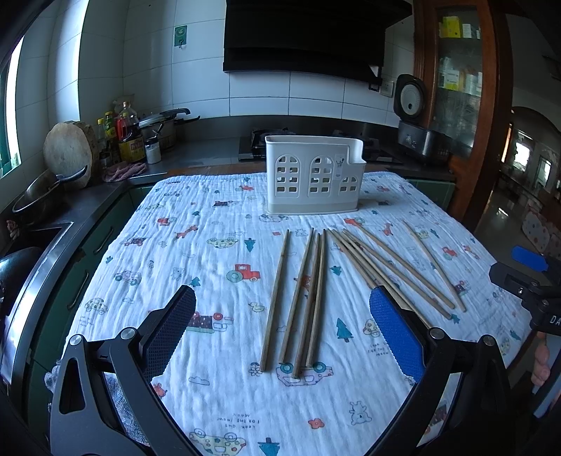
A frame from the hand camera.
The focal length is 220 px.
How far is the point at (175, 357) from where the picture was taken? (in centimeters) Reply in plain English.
The camera's distance to the point at (175, 357) comes out to 17.8 centimeters.

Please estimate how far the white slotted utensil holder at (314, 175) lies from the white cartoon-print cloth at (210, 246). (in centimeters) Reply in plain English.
The Euclidean distance from the white slotted utensil holder at (314, 175) to the white cartoon-print cloth at (210, 246) measures 21.8 centimeters.

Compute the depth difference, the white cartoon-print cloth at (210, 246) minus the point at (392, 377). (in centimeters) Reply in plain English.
Seen from the camera, the white cartoon-print cloth at (210, 246) lies further off than the point at (392, 377) by about 17.1 centimeters.

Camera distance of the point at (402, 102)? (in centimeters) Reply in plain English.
In this image, the depth of the point at (402, 102) is roughly 96.8 centimeters.

